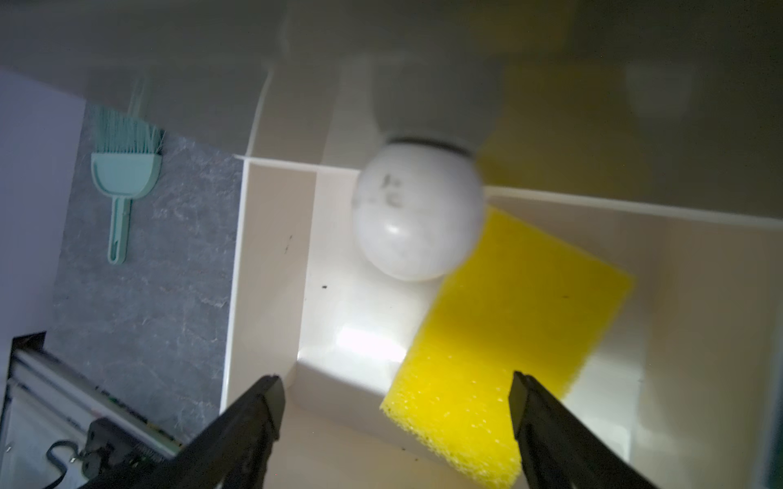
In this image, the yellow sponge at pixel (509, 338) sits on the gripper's right.
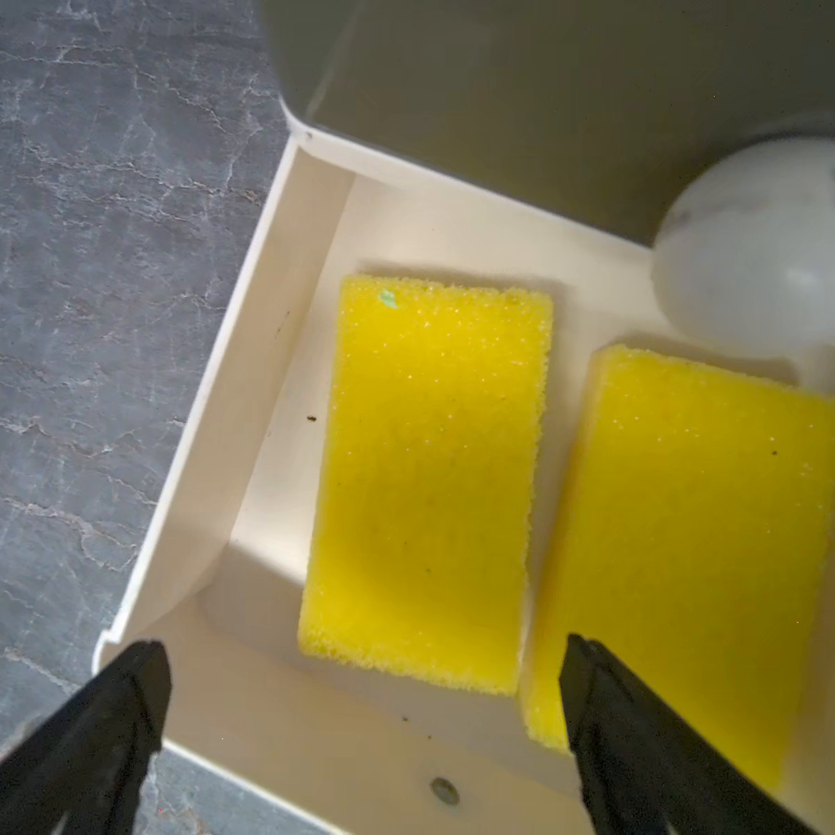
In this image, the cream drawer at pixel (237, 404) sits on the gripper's left.
